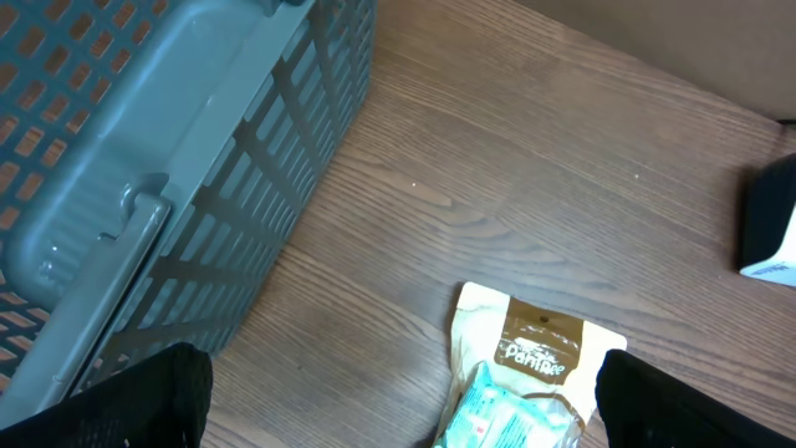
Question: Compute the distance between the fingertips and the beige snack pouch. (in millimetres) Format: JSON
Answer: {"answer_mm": 297}

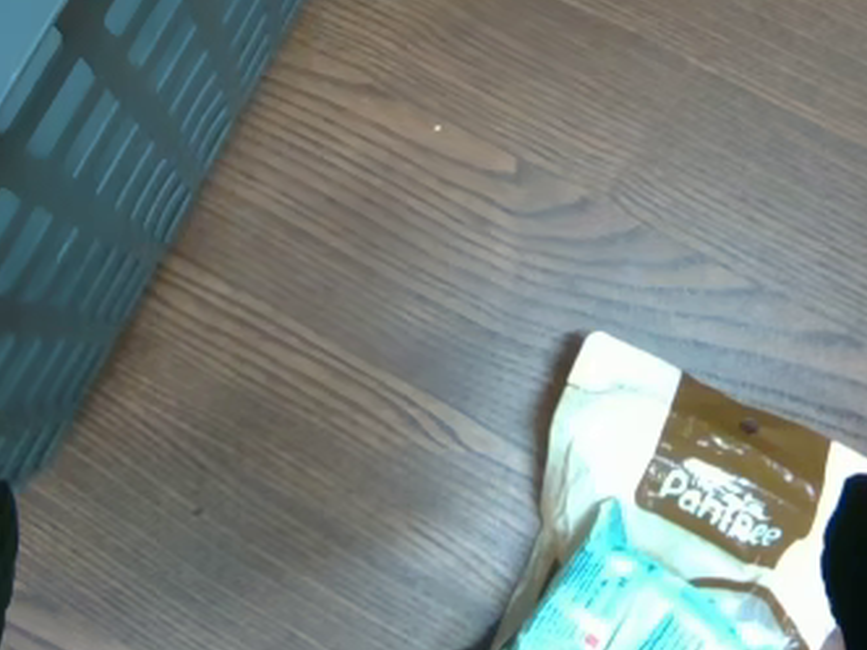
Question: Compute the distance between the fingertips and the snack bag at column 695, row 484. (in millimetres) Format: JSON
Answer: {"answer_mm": 293}

